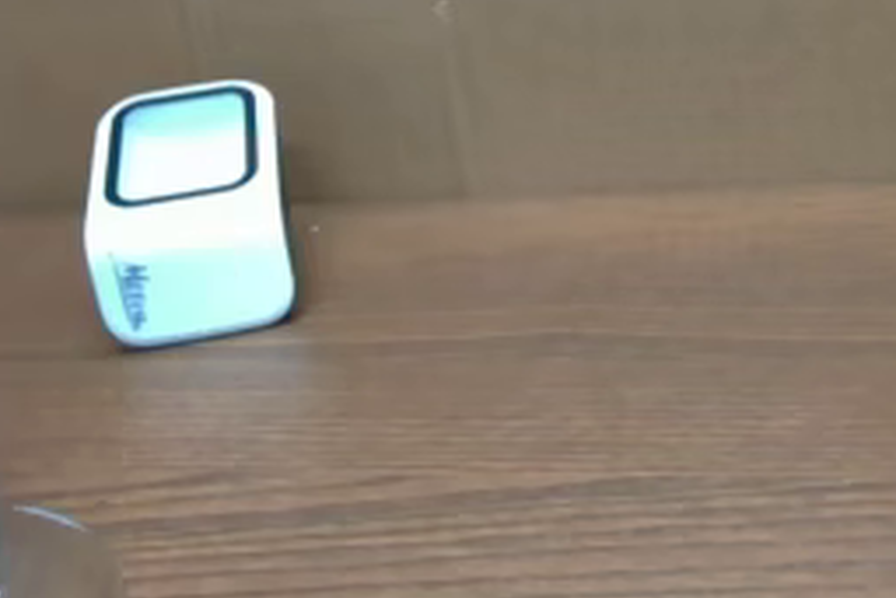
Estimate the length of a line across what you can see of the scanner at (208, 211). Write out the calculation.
Real span ≈ 8.9 cm
Edge pixels: (85, 227), (283, 202)
Span in pixels = √((283 - 85)² + (227 - 202)²) = 200 px
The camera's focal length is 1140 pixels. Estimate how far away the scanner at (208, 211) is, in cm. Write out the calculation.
Depth = focal length × real span / span in pixels = 1140 × 8.9 / 200 = 50.7 cm
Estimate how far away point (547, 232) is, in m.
0.605
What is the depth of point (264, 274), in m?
0.531
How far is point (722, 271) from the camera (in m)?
0.543
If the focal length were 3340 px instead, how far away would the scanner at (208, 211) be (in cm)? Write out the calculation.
Depth = focal length × real span / span in pixels = 3340 × 8.9 / 200 = 148.6 cm
